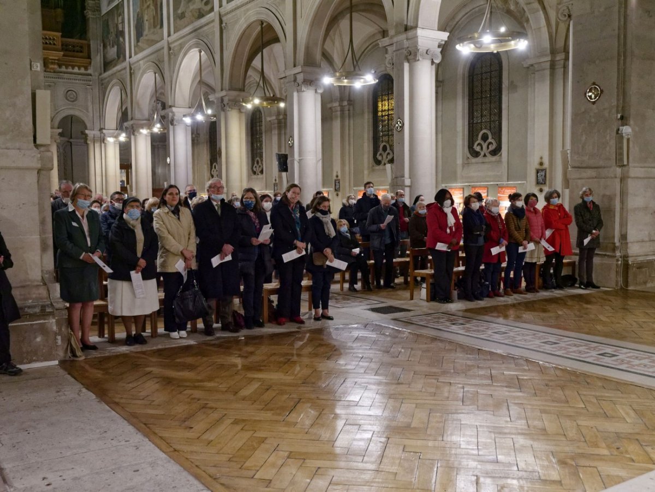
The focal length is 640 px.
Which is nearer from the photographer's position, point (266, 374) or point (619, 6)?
point (266, 374)

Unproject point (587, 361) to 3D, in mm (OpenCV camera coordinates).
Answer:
(2260, 998, 5586)

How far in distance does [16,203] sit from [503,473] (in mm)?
4436

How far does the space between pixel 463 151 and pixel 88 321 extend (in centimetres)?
1437

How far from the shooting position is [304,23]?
15.4m

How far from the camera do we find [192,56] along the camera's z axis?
2106cm

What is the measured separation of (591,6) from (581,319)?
5051mm

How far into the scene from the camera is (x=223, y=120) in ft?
62.7

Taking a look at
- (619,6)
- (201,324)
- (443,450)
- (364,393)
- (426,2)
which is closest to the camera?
(443,450)

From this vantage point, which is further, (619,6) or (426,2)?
(426,2)

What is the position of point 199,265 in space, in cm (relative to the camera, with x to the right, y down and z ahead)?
(-135, 20, 679)

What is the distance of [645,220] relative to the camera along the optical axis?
986 centimetres

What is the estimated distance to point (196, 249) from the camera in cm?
673

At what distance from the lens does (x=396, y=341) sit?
6.49 meters

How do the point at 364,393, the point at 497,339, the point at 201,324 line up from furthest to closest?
the point at 201,324 → the point at 497,339 → the point at 364,393

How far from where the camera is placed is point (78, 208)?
5.95 m

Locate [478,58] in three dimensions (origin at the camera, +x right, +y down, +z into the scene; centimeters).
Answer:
(423, -523, 1797)

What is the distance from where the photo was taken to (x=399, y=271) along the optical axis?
1130 cm

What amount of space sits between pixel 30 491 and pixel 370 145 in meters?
19.6

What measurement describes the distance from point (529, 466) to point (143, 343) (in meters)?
4.17

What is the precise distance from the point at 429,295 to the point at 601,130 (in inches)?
147

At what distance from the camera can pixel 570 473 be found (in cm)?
334

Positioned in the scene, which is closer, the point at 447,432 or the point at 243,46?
the point at 447,432
